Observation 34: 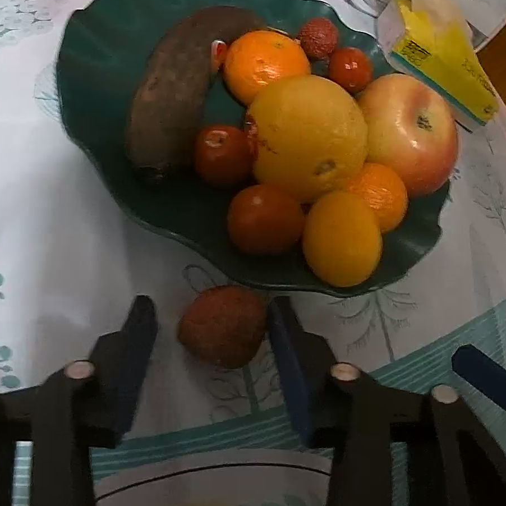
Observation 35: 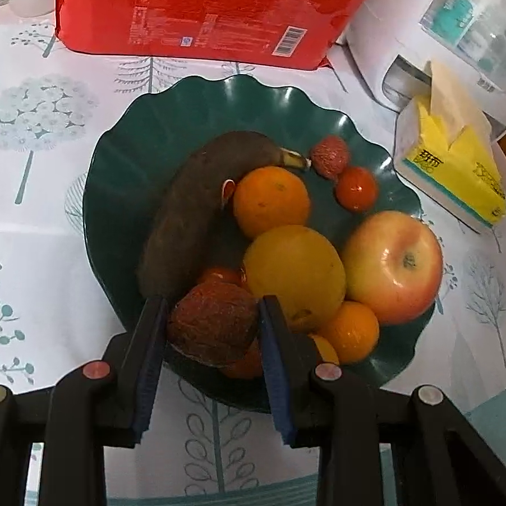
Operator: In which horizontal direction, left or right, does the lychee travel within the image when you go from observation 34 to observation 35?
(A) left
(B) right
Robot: B
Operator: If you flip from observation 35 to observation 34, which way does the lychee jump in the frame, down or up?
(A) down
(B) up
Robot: A
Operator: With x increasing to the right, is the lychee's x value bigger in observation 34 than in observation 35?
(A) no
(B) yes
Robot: A
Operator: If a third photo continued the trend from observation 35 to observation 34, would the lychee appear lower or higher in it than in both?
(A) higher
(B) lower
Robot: B
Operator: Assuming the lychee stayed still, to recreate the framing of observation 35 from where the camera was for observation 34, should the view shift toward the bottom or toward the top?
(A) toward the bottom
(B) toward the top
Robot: A
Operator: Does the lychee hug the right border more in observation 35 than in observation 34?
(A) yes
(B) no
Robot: A
